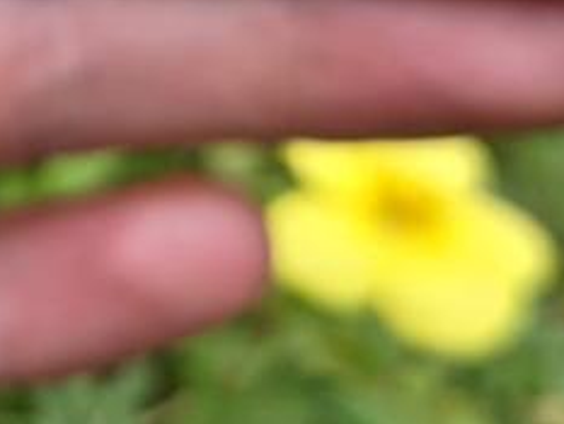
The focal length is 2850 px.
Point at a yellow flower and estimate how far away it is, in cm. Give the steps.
Location: (410, 241)
Edge pixels: (282, 192), (541, 291)
Size in the image = √((541 - 282)² + (291 - 192)²) = 277 px
Real size ≈ 3.3 cm
Depth = focal length × real size / size in the image = 2850 × 3.3 / 277 = 34.0 cm
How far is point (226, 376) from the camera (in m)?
0.34
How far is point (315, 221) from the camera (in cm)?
33.9
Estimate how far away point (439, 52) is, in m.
0.32
